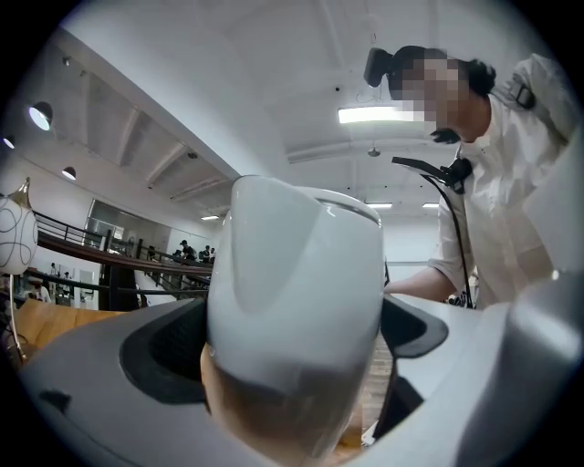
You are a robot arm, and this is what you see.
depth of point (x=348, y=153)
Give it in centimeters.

About 252.5 cm.

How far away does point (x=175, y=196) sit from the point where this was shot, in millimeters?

About 4666 mm.

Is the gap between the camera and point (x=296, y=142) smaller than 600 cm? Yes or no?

Yes.

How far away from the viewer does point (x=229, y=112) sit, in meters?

About 1.349 m.

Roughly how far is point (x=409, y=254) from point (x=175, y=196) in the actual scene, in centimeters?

About 936.6 cm.

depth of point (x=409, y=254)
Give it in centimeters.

About 405.0 cm.

